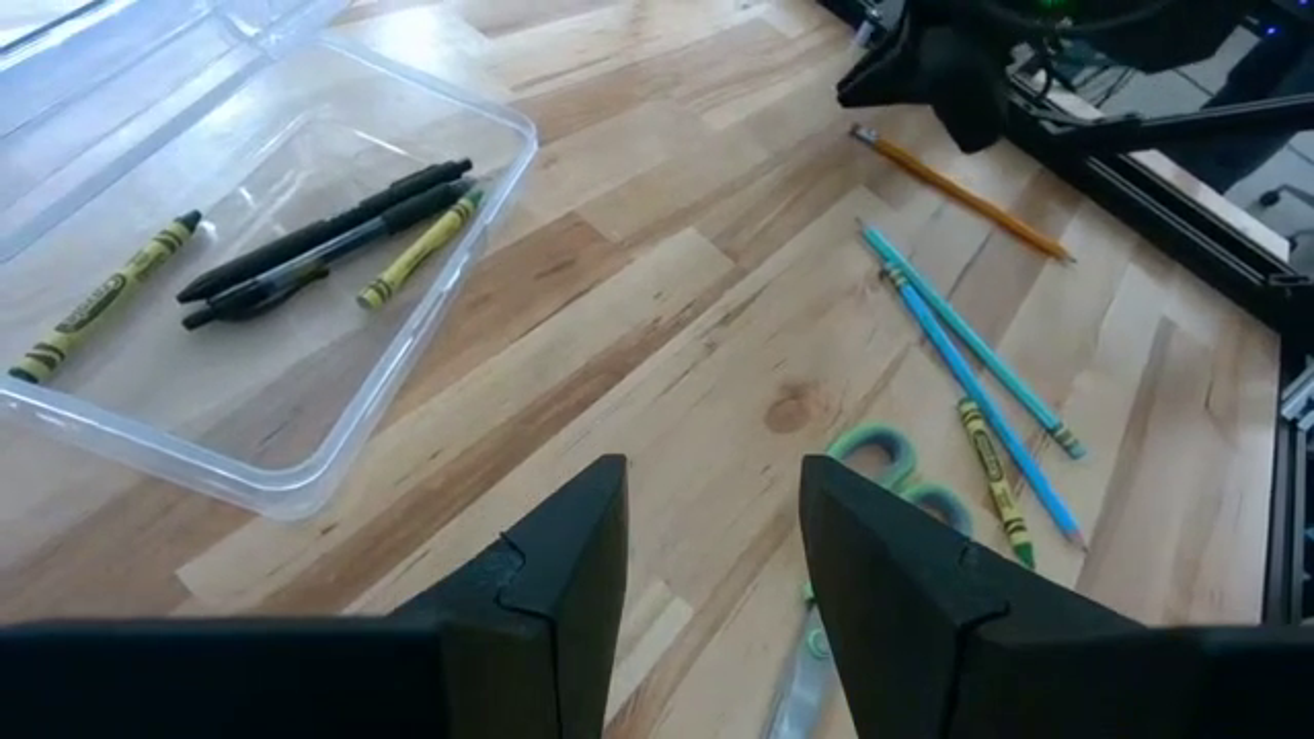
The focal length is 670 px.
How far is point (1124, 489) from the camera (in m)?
0.364
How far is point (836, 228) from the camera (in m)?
0.415
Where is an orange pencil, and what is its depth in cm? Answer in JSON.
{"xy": [865, 134], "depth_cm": 48.8}
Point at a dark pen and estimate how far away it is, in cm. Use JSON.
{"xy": [261, 294], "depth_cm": 25.9}
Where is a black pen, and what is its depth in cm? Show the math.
Position in the image: (417, 183)
Endpoints: (179, 298), (469, 161)
Span in the image = √((469 − 179)² + (298 − 161)²) = 321 px
Actual span ≈ 14.0 cm
Depth = focal length × actual span / span in the image = 670 × 14.0 / 321 = 29.2 cm
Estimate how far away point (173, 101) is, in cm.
30.6
